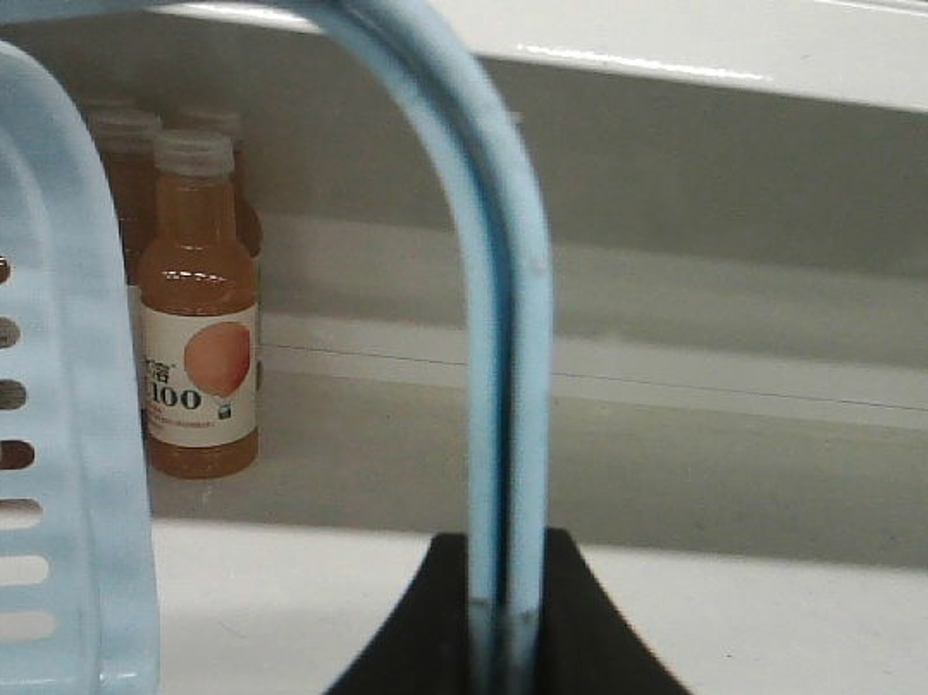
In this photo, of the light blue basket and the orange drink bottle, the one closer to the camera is the light blue basket.
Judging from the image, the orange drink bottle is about 191 mm long.
